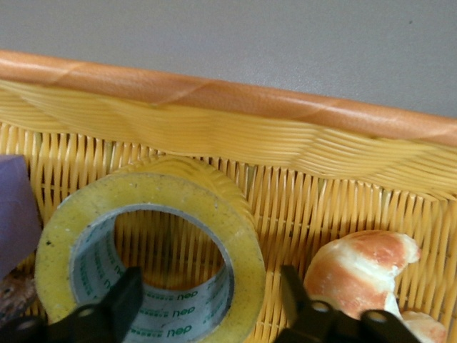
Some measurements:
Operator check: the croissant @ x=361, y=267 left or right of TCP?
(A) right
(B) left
A
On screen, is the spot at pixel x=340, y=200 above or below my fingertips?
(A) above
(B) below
A
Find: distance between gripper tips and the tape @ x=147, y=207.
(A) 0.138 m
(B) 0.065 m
B
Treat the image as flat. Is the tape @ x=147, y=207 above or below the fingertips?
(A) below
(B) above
B
